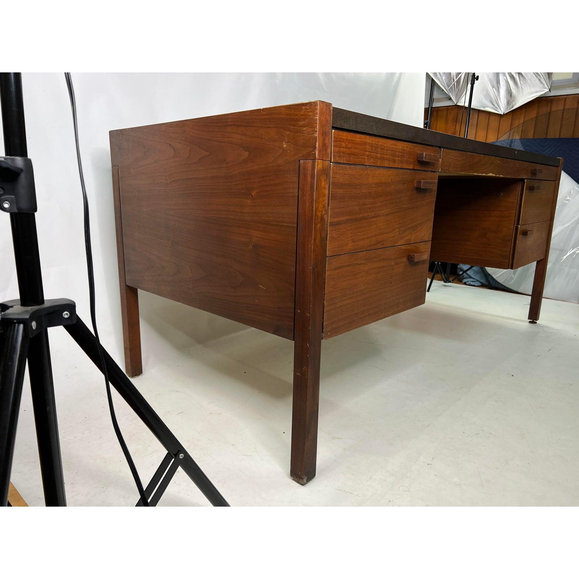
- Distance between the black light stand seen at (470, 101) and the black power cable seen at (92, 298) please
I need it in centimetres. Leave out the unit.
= 250.5
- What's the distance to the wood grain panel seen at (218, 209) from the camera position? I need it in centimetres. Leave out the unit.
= 143.6
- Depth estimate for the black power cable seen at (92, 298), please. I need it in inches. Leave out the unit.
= 41.8
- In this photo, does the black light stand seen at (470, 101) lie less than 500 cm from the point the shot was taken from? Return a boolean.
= true
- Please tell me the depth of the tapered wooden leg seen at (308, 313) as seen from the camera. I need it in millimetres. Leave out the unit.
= 1292
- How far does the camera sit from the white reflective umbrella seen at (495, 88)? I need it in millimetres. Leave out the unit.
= 3784
